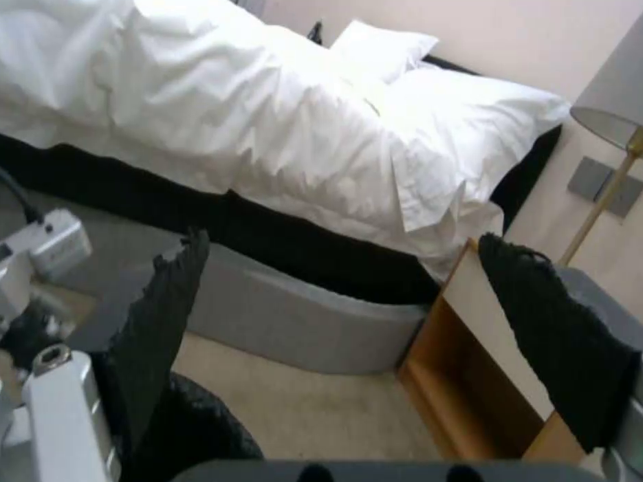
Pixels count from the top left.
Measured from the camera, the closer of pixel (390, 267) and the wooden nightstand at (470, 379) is pixel (390, 267).
